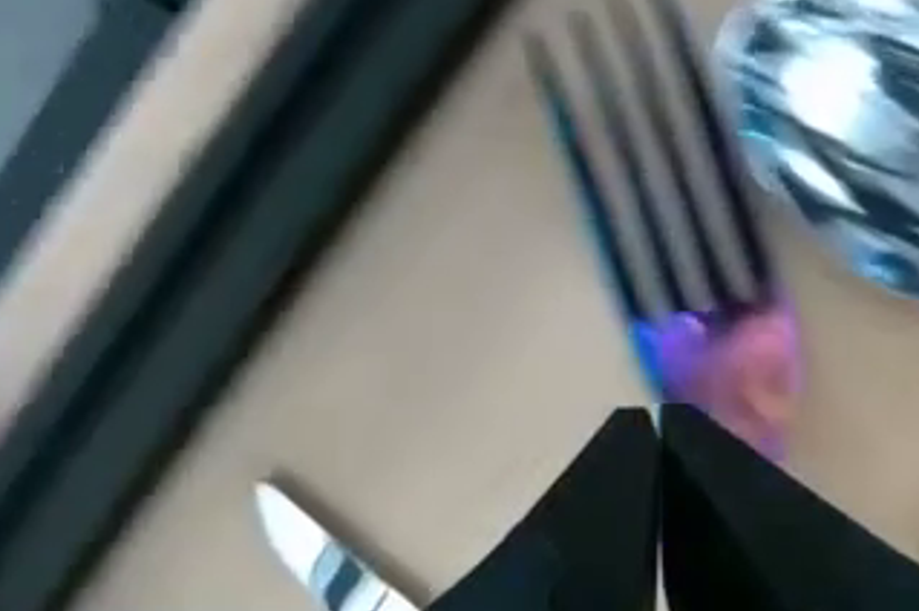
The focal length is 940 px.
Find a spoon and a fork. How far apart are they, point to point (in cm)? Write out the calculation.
Spoon: at (906, 108), depth ≈ 12.1 cm
Fork: at (715, 332), depth ≈ 14.0 cm
Offset across the image ≈ 3.7 cm
Depth offset = 14.0 - 12.1 = 1.9 cm
Distance = √(offset across the image² + depth offset²) = √(3.7² + 1.9²) = 4.2 cm
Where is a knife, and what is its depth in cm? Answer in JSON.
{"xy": [361, 598], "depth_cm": 15.0}
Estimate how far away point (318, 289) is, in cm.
15.4
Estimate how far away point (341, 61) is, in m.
0.139
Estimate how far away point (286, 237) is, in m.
0.148
